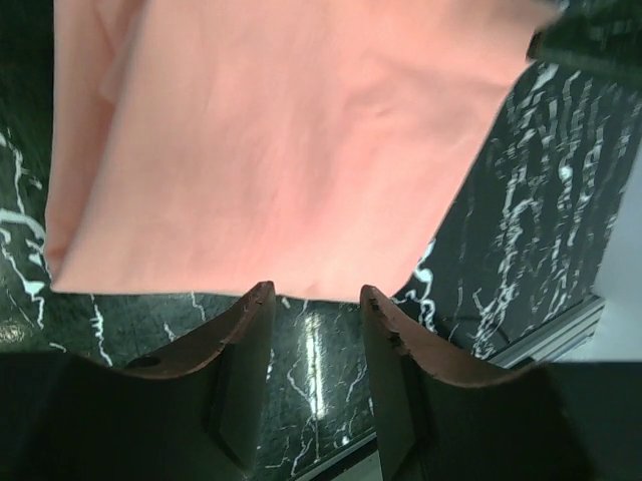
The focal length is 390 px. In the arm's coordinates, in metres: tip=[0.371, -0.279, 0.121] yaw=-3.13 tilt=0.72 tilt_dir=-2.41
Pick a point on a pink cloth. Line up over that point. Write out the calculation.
Pink cloth: at (288, 142)
Spot straight below the gripper: (245, 236)
Gap right in the picture ≈ 0.026 m
Gap up in the picture ≈ 0.045 m
Picture right, in the arm's axes = (cos(yaw), sin(yaw)) = (cos(-3.13), sin(-3.13)) = (-1.000, -0.012)
Picture up, in the arm's axes = (-sin(yaw), cos(yaw)) = (0.012, -1.000)
Move = gap right × picture right + gap up × picture up = 0.026 × (-1.000, -0.012) + 0.045 × (0.012, -1.000) = (-0.025, -0.045) m
Goal = tip + move = (0.371, -0.279) + (-0.025, -0.045) = (0.346, -0.324) m
Distance to move = √((-0.025)² + (-0.045)²) = 0.051 m
Lined up to begin with (within 0.02 m)? 0.051 ≥ 0.02, so no
